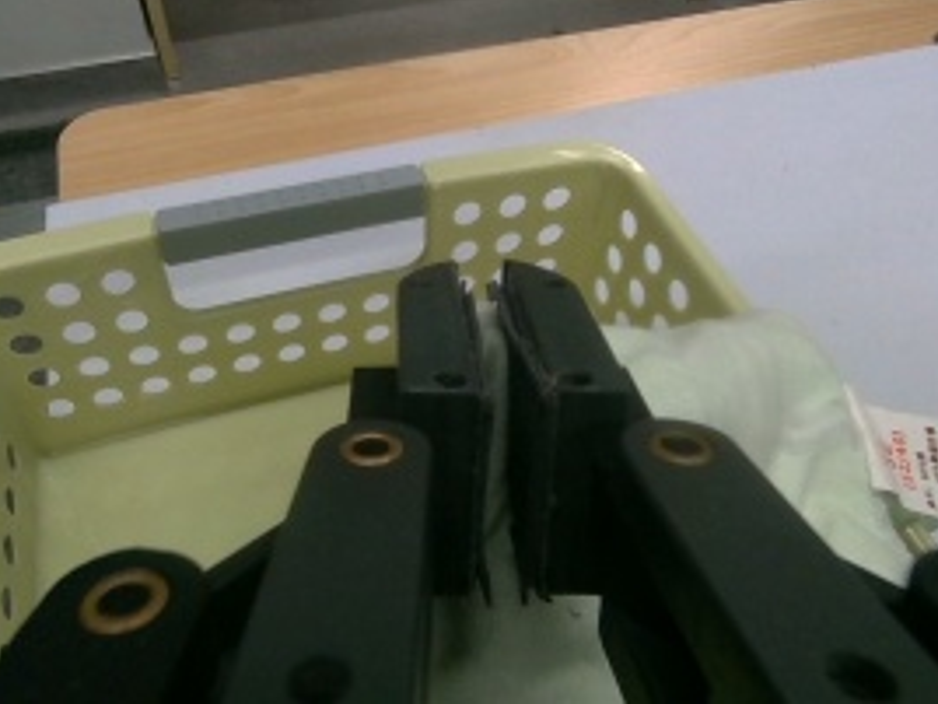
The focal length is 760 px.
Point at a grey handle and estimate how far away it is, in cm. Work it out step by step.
Position in the image: (239, 222)
Edges: (163, 237), (421, 190)
Span in the image = √((421 - 163)² + (237 - 190)²) = 262 px
True span ≈ 7.5 cm
Depth = focal length · true span / span in the image = 760 · 7.5 / 262 = 21.8 cm
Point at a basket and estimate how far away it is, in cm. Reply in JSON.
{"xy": [96, 422], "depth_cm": 24.8}
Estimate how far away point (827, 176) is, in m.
0.359
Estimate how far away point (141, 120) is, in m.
0.406
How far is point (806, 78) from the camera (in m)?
0.412
